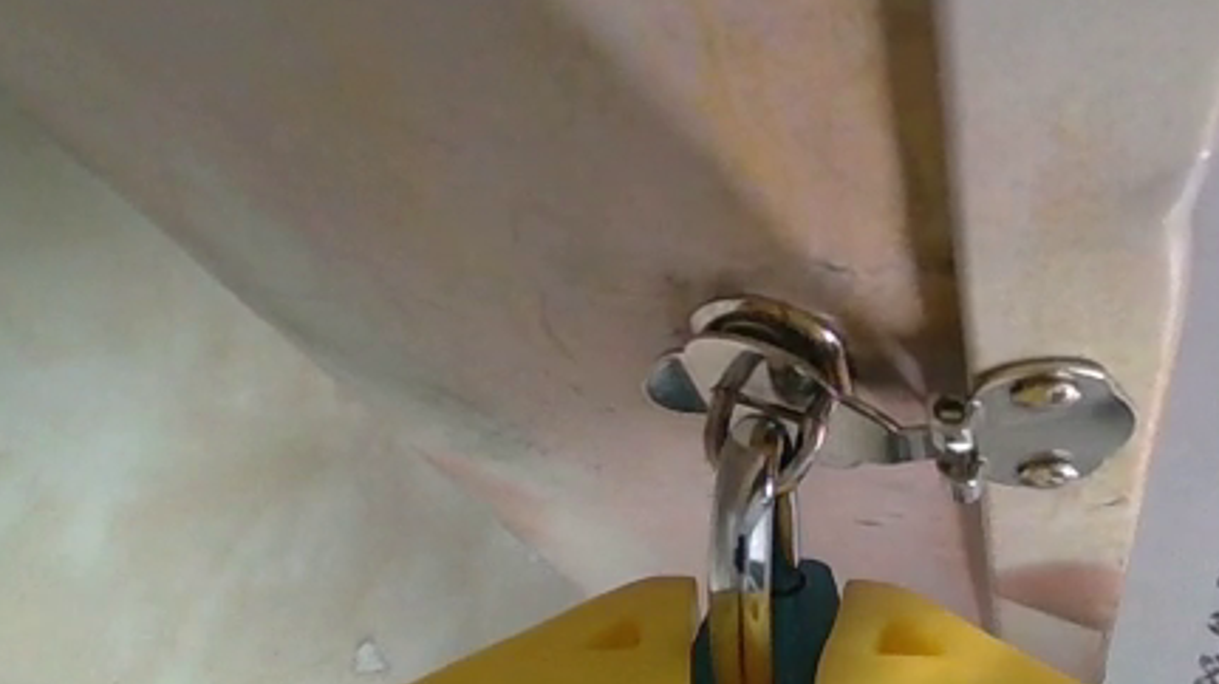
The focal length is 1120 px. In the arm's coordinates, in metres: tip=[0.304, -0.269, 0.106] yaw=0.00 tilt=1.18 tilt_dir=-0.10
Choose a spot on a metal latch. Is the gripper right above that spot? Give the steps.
Metal latch: at (1036, 422)
Where the gripper would land: (13, 382)
Offset right in the picture ~ 0.010 m
Offset up in the picture ~ 0.023 m, after correcting for the viewing angle (in raw pixels, the point is below the landing spot)
Picture right, in the arm's axes = (cos(yaw), sin(yaw)) = (cos(0.00), sin(0.00)) = (1.000, 0.000)
Picture up, in the arm's axes = (-sin(yaw), cos(yaw)) = (0.000, 1.000)
Move = offset right * picture right + offset up * picture up = 0.010 * (1.000, 0.000) + 0.023 * (0.000, 1.000) = (0.010, 0.023) m
Target = tip + move = (0.304, -0.269) + (0.010, 0.023) = (0.314, -0.246) m
Length of the move = sqrt(0.010**2 + 0.023**2) = 0.025 m
Lined up (within 0.02 m)? 0.025 >= 0.02, so no
